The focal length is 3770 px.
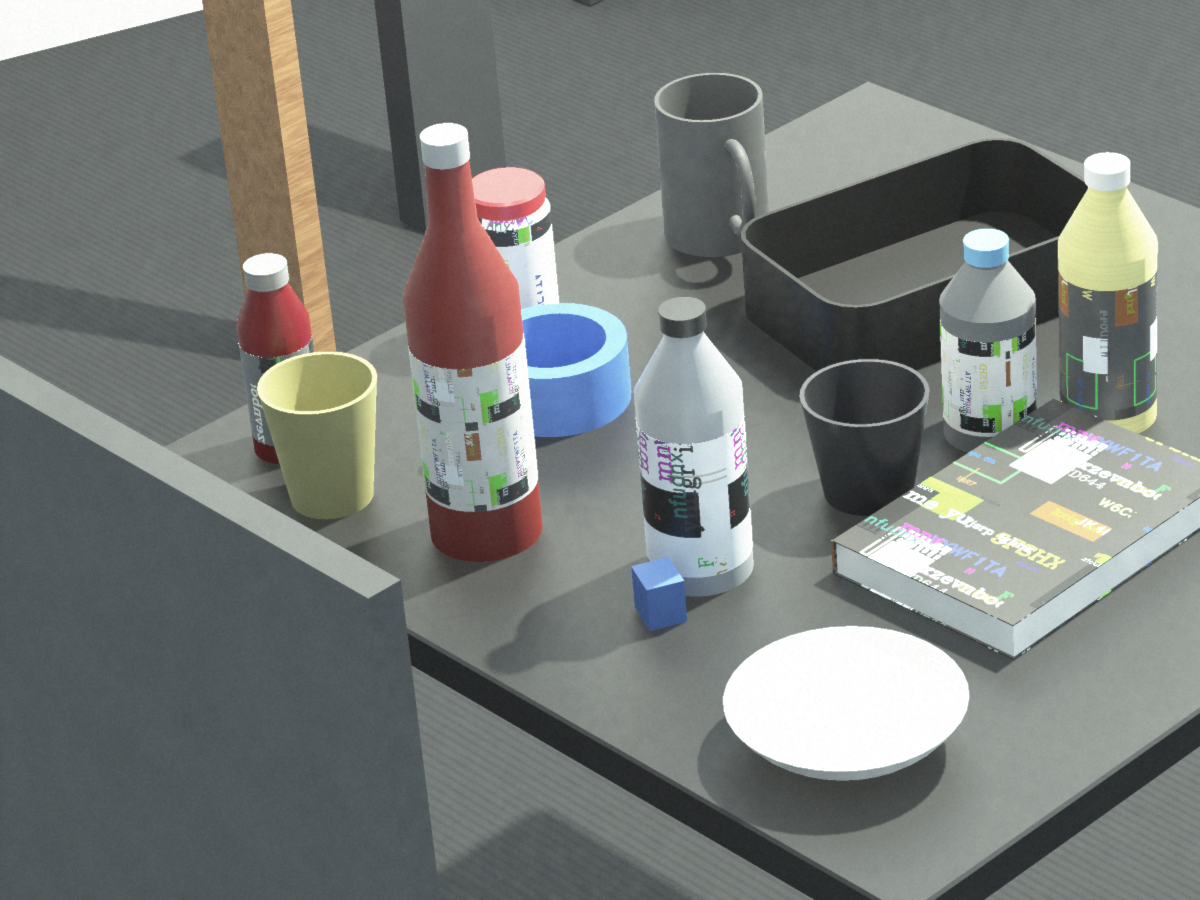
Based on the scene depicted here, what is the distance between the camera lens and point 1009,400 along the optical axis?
8.391 feet

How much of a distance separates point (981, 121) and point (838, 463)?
206.8 cm

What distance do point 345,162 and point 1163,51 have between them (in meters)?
1.014

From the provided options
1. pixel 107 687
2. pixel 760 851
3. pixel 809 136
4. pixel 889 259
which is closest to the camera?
pixel 107 687

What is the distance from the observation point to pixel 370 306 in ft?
13.911

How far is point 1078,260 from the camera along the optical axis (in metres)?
2.521

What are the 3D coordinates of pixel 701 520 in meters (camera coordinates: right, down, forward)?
(0.065, 0.045, 2.429)

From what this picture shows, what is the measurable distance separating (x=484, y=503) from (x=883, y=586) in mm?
270

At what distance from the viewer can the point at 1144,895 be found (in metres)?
3.263

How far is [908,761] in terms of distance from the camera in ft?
7.368

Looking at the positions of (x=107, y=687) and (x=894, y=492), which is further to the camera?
(x=894, y=492)

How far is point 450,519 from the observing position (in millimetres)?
2503

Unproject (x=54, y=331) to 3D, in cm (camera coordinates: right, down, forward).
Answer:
(-61.5, -13.4, 424.6)

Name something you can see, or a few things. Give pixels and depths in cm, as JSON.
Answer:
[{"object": "bottle", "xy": [469, 371], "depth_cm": 243.6}, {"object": "bowl", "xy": [846, 702], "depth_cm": 234.2}]

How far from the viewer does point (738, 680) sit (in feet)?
7.630

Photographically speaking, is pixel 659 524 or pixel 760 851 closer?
pixel 760 851

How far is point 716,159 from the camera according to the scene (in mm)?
2799

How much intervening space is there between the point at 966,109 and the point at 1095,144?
181 mm
